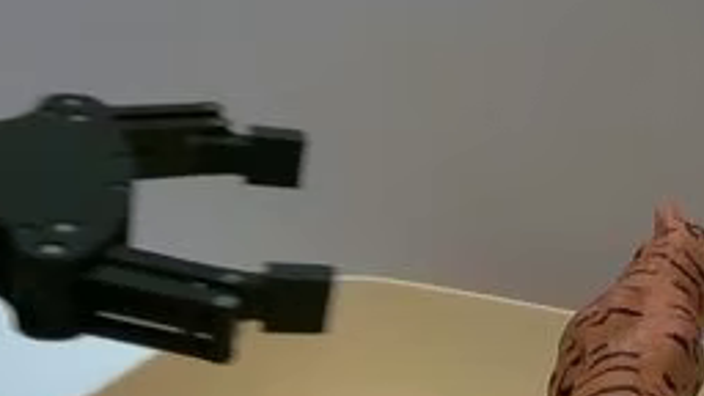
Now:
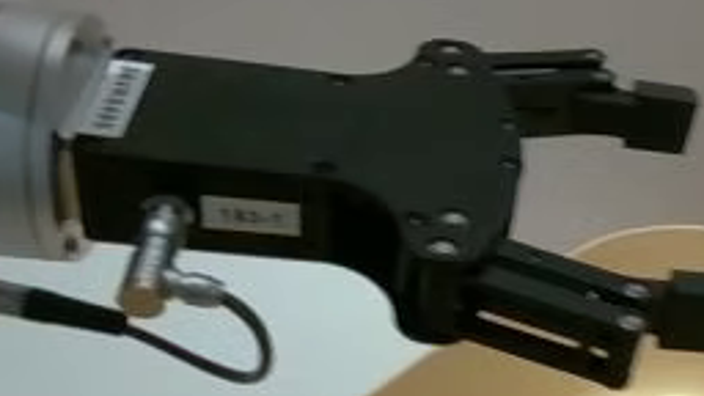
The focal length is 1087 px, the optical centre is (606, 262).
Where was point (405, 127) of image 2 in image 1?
[22, 161]
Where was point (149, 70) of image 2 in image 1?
out of view
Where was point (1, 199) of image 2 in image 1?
out of view
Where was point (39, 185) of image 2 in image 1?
out of view
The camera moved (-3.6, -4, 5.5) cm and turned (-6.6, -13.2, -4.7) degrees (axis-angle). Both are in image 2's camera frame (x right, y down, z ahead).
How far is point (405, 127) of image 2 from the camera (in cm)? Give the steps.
Match in image 1: (22, 161)
Lens distortion: small
Corrected for the turn = (22, 161) rotated by (6.6, 13.2, 4.7) degrees = (320, 12)
Shift in y = 12 - 127 = -115 px
Pixels from centre = 12 - 262 = -250 px
Depth = (focal length * move down - pixels from centre * move ahead) / shift = (1087 * (-4) - (-250) * 5.5) / (-115) = (-4348 - (-1375)) / (-115) = -2973 / (-115) = 25.9 cm
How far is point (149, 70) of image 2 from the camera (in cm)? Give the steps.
Match in image 1: out of view, so can't triangulate
Depth by eye ~ 25.0 cm
